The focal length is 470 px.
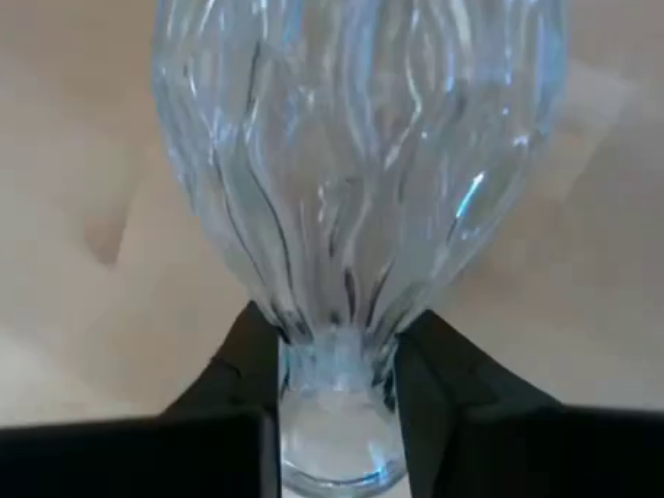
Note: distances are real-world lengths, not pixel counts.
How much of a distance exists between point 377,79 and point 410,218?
0.101ft

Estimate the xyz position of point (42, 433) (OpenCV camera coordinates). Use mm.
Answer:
(-23, 15, 35)

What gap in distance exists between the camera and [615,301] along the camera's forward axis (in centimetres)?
11.8

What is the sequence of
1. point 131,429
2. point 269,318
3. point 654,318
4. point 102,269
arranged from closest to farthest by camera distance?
1. point 131,429
2. point 269,318
3. point 654,318
4. point 102,269

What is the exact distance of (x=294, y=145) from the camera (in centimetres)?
10.1

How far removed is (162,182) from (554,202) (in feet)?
0.331

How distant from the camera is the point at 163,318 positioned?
14.5 cm

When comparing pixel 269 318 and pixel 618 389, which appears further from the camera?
pixel 618 389

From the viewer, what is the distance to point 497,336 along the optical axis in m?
0.126

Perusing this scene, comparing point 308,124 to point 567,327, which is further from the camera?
point 567,327

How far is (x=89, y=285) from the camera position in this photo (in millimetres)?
146

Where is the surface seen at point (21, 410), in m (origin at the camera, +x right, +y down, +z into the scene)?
(-0.119, 0.062, 0.171)

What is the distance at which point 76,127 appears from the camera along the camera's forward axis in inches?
5.11

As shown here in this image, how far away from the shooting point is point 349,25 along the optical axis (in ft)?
0.335

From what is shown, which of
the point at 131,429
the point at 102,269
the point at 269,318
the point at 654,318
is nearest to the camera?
the point at 131,429

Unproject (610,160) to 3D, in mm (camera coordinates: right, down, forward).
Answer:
(61, -19, 108)

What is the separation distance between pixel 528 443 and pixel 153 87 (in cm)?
11.5

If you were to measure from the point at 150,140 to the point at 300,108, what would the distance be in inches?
1.97

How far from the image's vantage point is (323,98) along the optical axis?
10.1cm

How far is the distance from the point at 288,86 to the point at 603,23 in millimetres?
66

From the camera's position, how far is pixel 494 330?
0.126 meters

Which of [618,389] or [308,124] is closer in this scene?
[308,124]

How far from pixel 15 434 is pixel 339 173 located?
7.7cm
